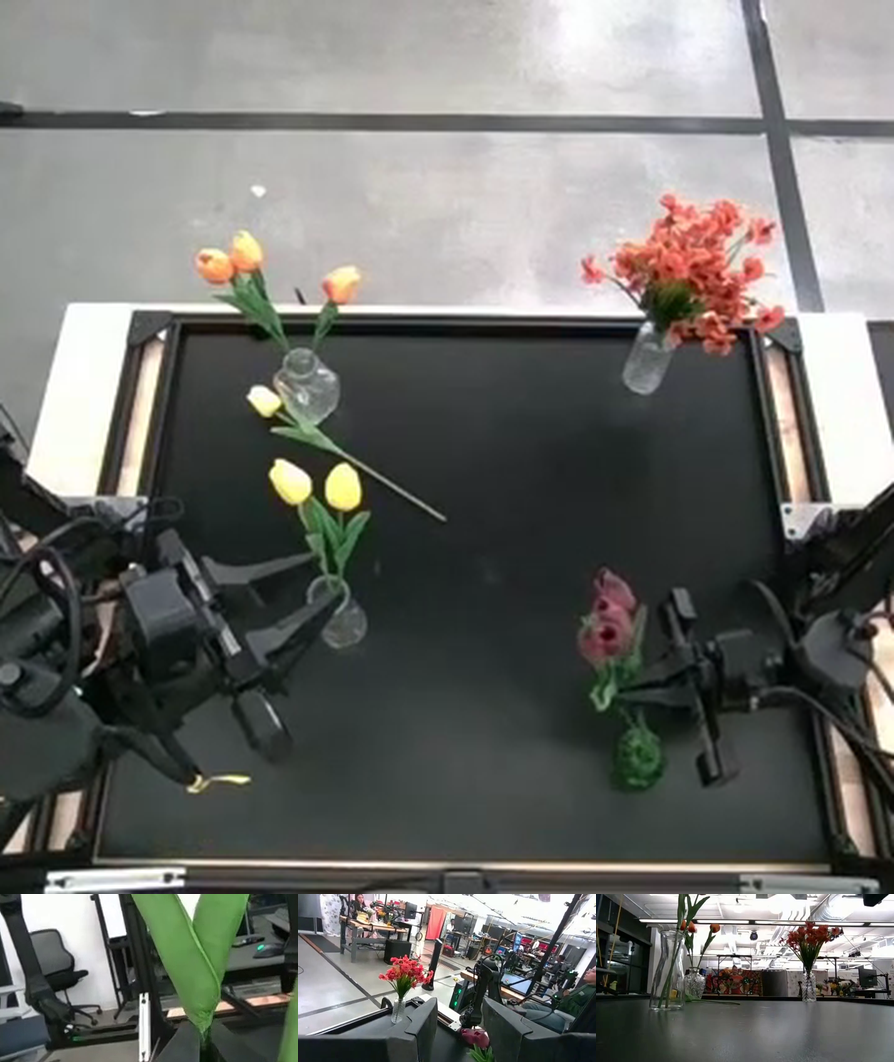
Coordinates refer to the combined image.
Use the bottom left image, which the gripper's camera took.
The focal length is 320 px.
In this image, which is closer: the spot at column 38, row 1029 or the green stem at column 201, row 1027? green stem at column 201, row 1027
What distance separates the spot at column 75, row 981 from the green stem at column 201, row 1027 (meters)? 3.75
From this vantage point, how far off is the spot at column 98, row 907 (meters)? 3.45
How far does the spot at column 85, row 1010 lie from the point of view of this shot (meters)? 3.89
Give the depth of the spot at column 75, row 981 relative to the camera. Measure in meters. 3.75
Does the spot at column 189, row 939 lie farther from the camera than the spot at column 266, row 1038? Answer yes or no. no
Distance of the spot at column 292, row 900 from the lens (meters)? 0.61
